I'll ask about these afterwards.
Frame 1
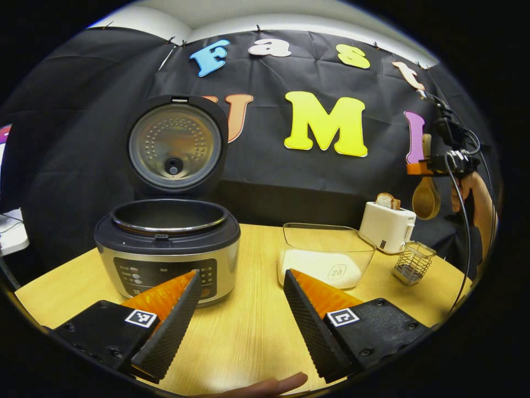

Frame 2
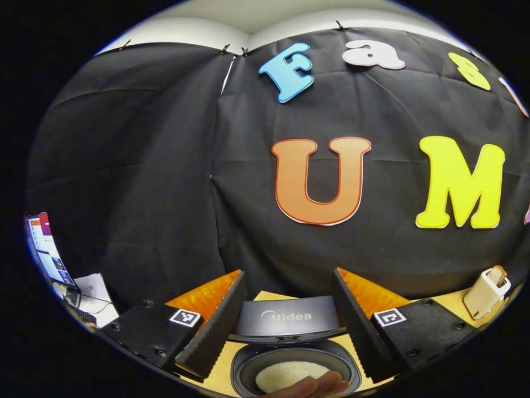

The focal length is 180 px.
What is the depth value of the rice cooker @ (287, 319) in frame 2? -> 95 mm
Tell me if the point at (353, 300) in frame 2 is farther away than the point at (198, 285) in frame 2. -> no
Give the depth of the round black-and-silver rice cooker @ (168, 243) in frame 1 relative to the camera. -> 156 mm
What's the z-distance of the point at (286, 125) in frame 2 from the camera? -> 521 mm
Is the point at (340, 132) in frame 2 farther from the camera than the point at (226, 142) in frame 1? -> yes
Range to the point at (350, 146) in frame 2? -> 409 mm
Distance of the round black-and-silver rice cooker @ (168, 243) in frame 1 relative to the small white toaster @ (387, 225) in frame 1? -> 567 mm
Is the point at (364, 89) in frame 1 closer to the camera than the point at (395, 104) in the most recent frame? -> no
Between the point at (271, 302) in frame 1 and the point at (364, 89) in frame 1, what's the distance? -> 878 mm
